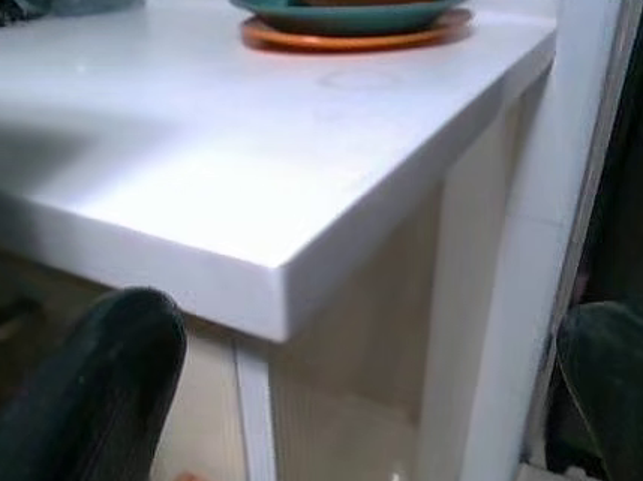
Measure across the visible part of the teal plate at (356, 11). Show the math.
Real span ~ 17.0 cm
Edge pixels: (249, 10), (444, 12)
Span in pixels = sqrt((444 - 249)**2 + (12 - 10)**2) = 195 px
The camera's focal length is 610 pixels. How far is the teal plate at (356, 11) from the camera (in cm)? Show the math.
Distance from the camera = focal length * real span / span in pixels = 610 * 17.0 / 195 = 53.2 cm
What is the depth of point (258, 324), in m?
0.239
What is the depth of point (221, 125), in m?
0.359
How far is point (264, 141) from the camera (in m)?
0.336
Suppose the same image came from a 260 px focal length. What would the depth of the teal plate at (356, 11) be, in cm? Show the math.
Distance from the camera = focal length * real span / span in pixels = 260 * 17.0 / 195 = 22.7 cm
